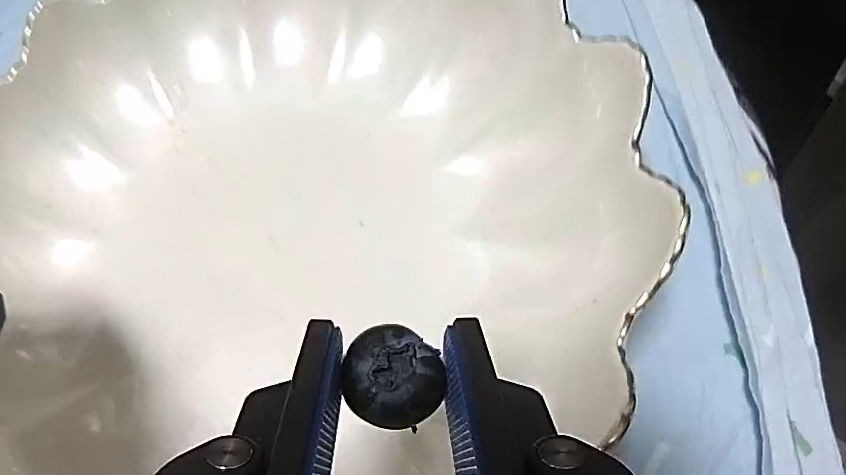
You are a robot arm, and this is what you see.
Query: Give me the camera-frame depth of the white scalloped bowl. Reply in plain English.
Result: The camera is 27.3 cm from the white scalloped bowl.
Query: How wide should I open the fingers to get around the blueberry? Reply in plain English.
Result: Around 2.1 cm across.
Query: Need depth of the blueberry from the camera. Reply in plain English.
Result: 11.1 cm, roughly.
